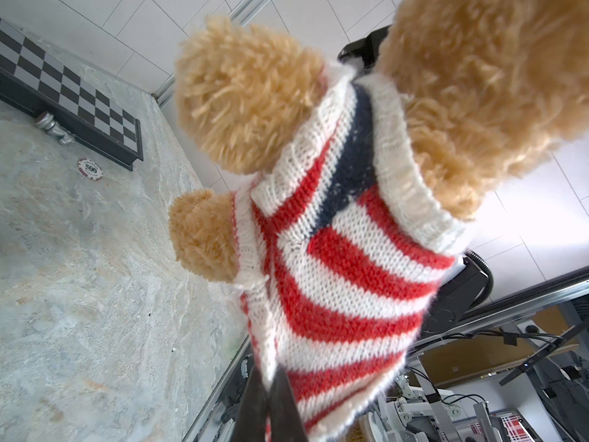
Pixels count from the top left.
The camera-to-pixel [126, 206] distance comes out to 44.5 centimeters.
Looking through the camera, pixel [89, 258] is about 33.5 centimeters away.
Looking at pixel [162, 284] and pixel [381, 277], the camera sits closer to pixel [381, 277].
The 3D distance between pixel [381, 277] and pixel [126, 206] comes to 50.7 centimeters.
